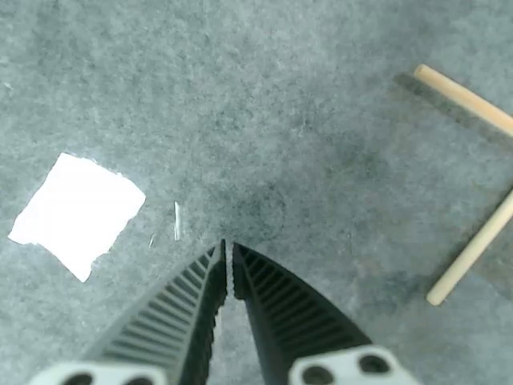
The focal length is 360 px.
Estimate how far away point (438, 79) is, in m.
0.14
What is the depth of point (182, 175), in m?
0.14
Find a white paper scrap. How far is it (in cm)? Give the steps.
Location: (76, 212)
Endpoints: (50, 253), (108, 170)
Size in pixels = √((108 - 50)² + (253 - 170)²) = 101 px
Real size ≈ 3.9 cm
Depth = focal length × real size / size in pixels = 360 × 3.9 / 101 = 13.9 cm
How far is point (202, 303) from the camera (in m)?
0.09
